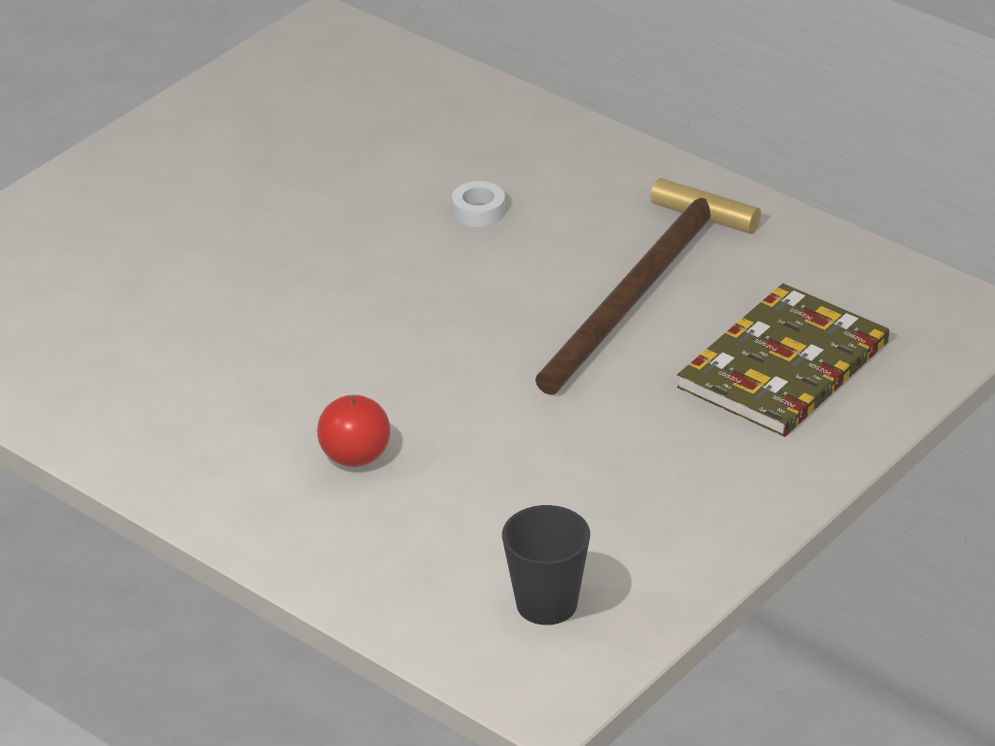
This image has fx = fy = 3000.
Input: Looking at this photo, what's the depth of the cup at <546, 561>?
A) 1.16 metres B) 2.49 metres
Output: B
Input: How distant is the cup at <546, 561> from the book at <783, 359>?
A) 0.84 metres B) 0.42 metres
Output: B
Input: Work out how far the hammer at <647, 271> is from the spot at pixel <849, 351>.
A) 0.14 metres B) 0.22 metres C) 0.57 metres D) 0.36 metres
Output: B
Input: For the spot at pixel <562, 556> and the spot at pixel <265, 636>, which is farther from the camera?
A) the spot at pixel <562, 556> B) the spot at pixel <265, 636>
Output: B
Input: Based on this photo, what's the distance between the spot at pixel <616, 538> and the spot at pixel <360, 716>?
A) 1.53 metres B) 0.92 metres C) 0.55 metres
Output: B
Input: What's the z-distance of the hammer at <647, 271> from the camera?
A) 2.90 metres B) 5.58 metres C) 1.51 metres
Output: A
Input: Checking: how far is the book at <783, 359> from my camera right now?
A) 5.53 metres B) 2.80 metres
Output: B
Input: Which one's further back, the spot at pixel <663, 60> or the spot at pixel <616, 538>?
A) the spot at pixel <616, 538> B) the spot at pixel <663, 60>
Output: B
